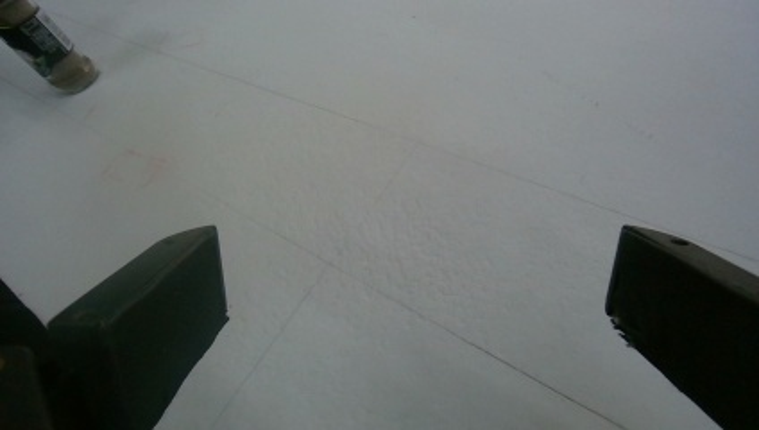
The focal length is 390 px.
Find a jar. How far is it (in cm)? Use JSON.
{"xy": [45, 49], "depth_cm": 30.2}
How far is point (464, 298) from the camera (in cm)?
18.4
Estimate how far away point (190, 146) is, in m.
0.27
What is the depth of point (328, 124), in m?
0.26
